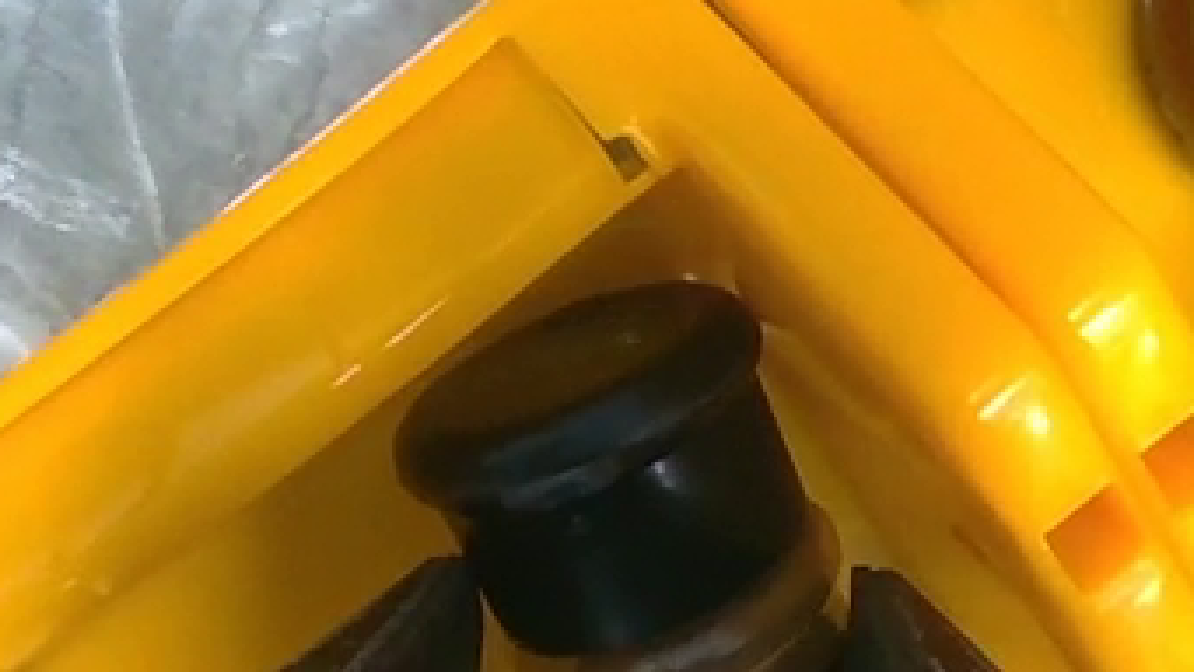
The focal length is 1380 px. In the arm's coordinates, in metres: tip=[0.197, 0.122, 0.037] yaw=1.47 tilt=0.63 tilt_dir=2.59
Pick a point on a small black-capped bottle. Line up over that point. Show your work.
Small black-capped bottle: at (604, 456)
Going straight down, the gripper lands at: (665, 591)
Error right in the image ≈ -0.010 m
Error up in the image ≈ 0.022 m
Image right, in the arm's axes = (cos(yaw), sin(yaw)) = (cos(1.47), sin(1.47)) = (0.101, 0.995)
Image up, in the arm's axes = (-sin(yaw), cos(yaw)) = (-0.995, 0.101)
Move = error right × image right + error up × image up = -0.010 × (0.101, 0.995) + 0.022 × (-0.995, 0.101) = (-0.023, -0.008) m
Target = tip + move = (0.197, 0.122) + (-0.023, -0.008) = (0.174, 0.114) m
Distance to move = √((-0.023)² + (-0.008)²) = 0.024 m
Lined up before moving (within 0.02 m)? 0.024 ≥ 0.02, so no
